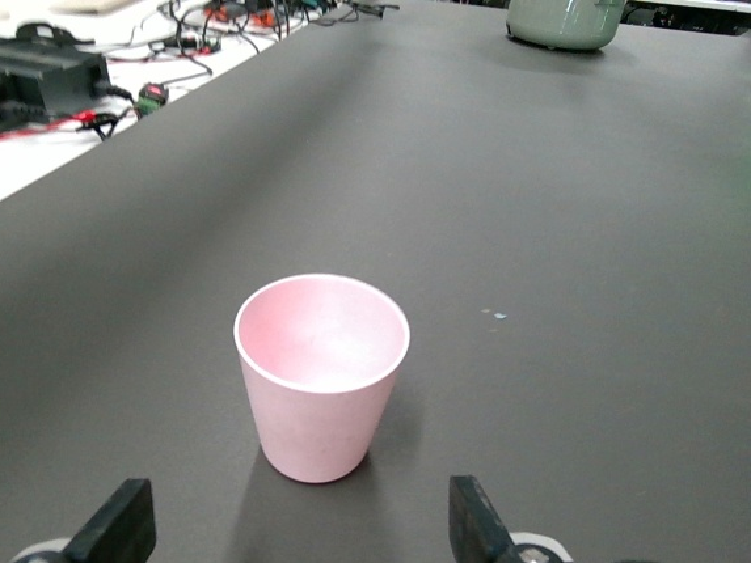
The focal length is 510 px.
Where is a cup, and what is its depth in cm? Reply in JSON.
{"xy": [321, 339], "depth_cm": 26.0}
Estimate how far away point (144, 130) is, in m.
0.589
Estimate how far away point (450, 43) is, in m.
1.074
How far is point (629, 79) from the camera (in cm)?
95.3
